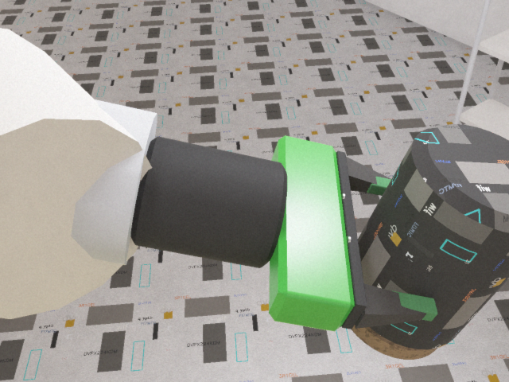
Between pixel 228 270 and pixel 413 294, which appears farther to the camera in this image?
pixel 228 270

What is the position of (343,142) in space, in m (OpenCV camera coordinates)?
(0.330, -0.181, 2.028)

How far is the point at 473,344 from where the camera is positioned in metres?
1.38

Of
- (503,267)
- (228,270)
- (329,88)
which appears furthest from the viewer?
(329,88)

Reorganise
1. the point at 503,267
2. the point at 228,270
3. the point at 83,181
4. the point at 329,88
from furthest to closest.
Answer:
the point at 329,88, the point at 228,270, the point at 503,267, the point at 83,181

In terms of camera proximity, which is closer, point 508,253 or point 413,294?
point 508,253

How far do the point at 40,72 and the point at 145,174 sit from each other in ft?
0.23

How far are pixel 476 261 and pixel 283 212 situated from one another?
98 millimetres

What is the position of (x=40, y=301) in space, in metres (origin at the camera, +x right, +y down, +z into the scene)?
(-0.107, 0.055, 0.275)

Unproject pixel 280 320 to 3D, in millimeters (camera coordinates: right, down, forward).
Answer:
(13, 64, 272)

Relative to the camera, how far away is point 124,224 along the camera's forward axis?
26.3 cm

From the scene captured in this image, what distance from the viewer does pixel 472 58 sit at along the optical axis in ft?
5.12

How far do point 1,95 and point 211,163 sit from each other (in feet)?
0.34

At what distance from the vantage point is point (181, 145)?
29.1 centimetres

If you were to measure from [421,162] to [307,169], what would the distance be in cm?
7.5

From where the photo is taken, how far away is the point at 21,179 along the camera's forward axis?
232mm

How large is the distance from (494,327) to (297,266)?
132.5cm

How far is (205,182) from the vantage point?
27.7 centimetres

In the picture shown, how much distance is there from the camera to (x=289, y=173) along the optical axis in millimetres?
322

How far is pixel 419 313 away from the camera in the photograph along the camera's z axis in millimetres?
282

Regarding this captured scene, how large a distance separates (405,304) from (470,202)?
6.3 cm

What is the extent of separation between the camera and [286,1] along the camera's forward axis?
3.01 metres

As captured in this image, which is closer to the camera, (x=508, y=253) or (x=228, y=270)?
(x=508, y=253)
